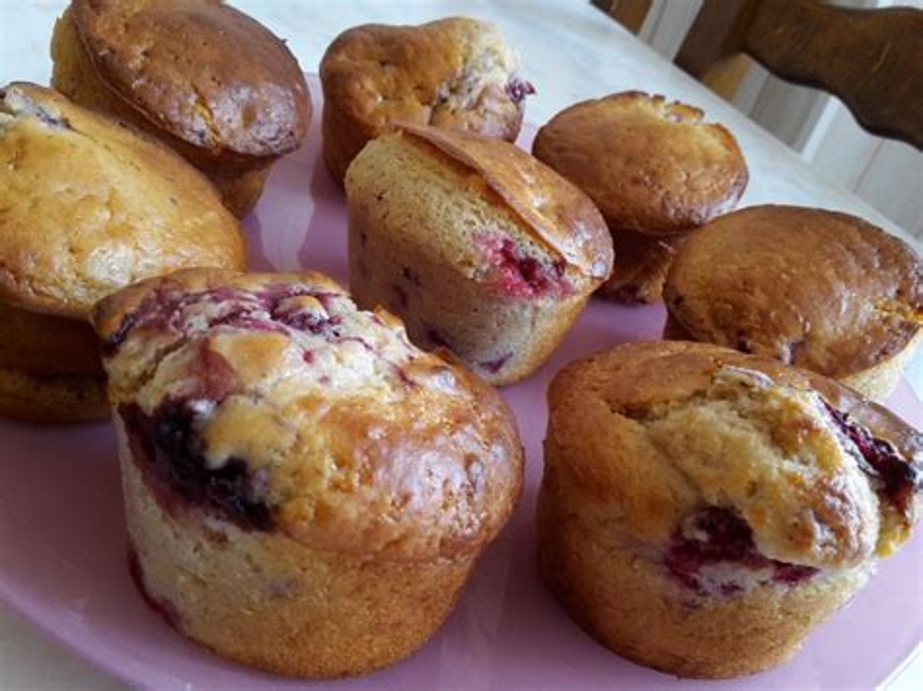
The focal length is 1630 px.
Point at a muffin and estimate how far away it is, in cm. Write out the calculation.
Pixel: (298, 470)
Opposite edges: (119, 294), (446, 614)
Size in the image = √((446 − 119)² + (614 − 294)²) = 458 px
True size ≈ 7.8 cm
Depth = focal length × true size / size in the image = 1630 × 7.8 / 458 = 27.8 cm
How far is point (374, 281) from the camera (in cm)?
36.7
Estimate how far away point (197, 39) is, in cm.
36.9
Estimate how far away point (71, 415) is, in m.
0.320
